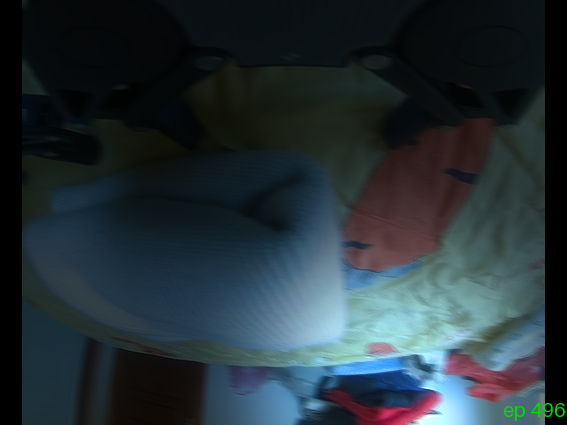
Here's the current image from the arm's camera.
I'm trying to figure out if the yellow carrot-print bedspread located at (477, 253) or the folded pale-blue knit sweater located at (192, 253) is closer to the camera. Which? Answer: The folded pale-blue knit sweater
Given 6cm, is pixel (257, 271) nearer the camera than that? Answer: No
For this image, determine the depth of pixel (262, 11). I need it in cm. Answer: 4cm
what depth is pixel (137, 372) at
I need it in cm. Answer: 192cm
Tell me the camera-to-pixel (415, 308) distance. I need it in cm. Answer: 33cm
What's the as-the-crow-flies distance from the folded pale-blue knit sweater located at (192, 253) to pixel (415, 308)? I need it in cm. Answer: 32cm
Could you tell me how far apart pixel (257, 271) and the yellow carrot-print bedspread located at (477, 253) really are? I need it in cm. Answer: 22cm
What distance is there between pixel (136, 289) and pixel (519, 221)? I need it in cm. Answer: 30cm
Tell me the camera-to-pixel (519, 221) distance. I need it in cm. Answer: 18cm
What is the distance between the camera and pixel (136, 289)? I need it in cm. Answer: 15cm
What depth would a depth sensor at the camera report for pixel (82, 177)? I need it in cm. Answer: 16cm
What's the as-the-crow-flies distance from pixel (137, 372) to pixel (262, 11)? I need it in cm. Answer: 267cm
